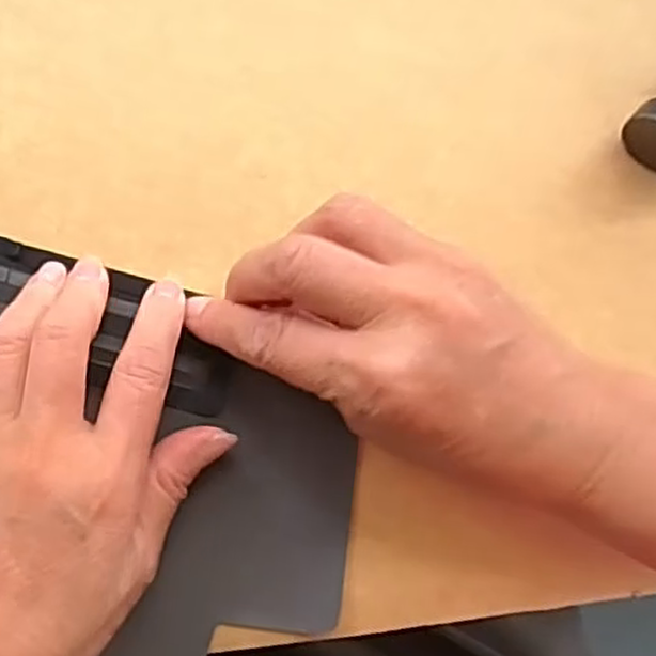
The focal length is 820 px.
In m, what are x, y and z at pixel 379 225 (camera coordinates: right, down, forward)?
(0.014, -0.032, 0.276)

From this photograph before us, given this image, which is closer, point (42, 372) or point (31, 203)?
point (42, 372)

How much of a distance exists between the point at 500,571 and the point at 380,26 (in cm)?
21.4

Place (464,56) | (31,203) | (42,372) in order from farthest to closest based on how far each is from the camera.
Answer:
(464,56)
(31,203)
(42,372)

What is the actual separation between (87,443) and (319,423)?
0.097 meters

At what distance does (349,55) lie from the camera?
32.9 cm

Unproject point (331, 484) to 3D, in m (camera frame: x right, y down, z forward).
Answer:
(0.000, 0.061, 0.319)

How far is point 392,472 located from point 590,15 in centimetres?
18.8

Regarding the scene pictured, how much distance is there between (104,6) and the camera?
0.313m

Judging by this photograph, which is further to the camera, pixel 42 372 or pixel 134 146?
pixel 134 146

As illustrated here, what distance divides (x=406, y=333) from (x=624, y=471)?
0.284ft

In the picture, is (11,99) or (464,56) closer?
(11,99)

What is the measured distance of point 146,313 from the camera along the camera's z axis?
29.4 cm

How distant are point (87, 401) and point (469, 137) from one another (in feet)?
0.577

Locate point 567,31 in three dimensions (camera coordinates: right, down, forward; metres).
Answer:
(0.085, -0.110, 0.343)

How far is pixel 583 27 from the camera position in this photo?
34.5cm

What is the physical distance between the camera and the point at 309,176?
32.4 centimetres

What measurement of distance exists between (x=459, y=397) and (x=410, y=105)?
0.127m

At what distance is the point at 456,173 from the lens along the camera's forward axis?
333 millimetres

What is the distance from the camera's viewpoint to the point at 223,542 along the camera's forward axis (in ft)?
1.028

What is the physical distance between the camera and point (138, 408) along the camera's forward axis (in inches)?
10.53

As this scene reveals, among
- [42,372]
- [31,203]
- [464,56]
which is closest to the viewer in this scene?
[42,372]

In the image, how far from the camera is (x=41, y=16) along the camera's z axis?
308 mm
